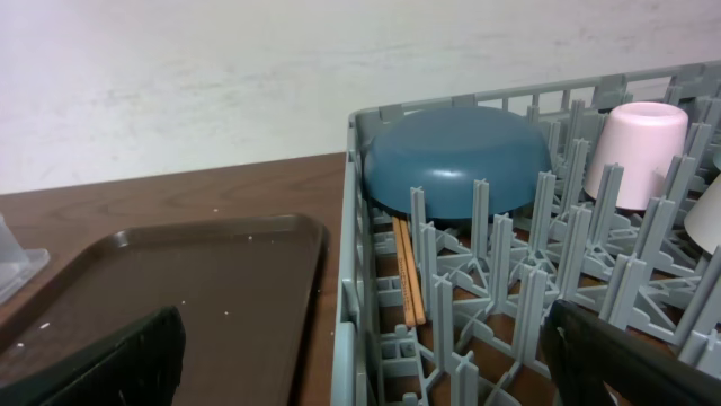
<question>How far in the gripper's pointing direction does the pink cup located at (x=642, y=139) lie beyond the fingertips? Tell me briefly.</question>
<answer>Around 24.0 centimeters to go.</answer>
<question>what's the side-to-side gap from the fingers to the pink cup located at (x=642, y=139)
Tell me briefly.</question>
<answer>That's 24.8 centimeters right.</answer>
